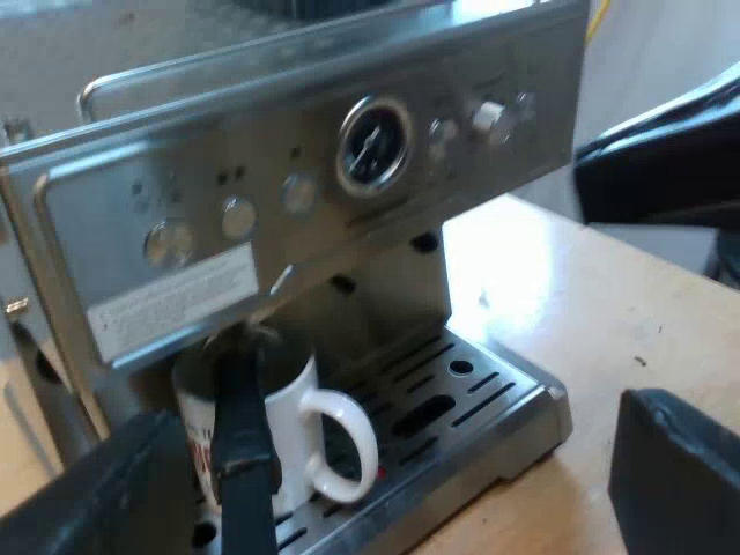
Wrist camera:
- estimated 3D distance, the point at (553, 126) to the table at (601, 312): 32.5 centimeters.
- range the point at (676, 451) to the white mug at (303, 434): 32.3 centimeters.
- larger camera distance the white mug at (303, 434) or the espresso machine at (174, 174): The white mug.
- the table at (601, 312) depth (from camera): 68.0 centimeters.
